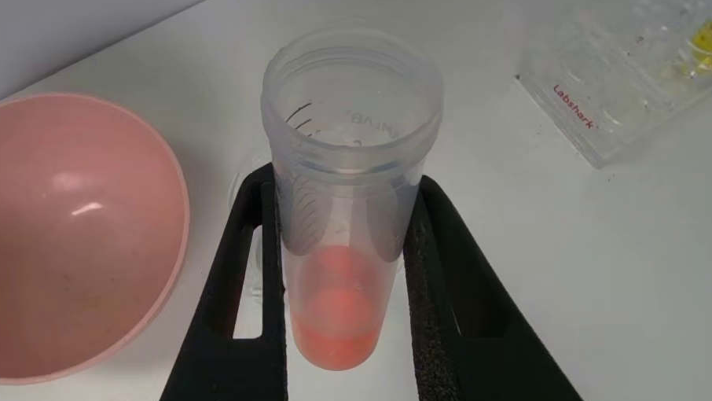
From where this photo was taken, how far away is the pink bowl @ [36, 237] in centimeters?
around 29.2 cm
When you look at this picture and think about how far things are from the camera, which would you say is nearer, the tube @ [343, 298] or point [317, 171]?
point [317, 171]
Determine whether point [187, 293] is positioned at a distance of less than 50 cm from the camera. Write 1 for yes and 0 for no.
1
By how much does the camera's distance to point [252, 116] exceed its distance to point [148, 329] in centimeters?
around 5.1 cm
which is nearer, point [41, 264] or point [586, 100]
point [41, 264]
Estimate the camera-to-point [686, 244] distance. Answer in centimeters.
around 36.0 cm
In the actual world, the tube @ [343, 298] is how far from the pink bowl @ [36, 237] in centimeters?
around 25.7 cm
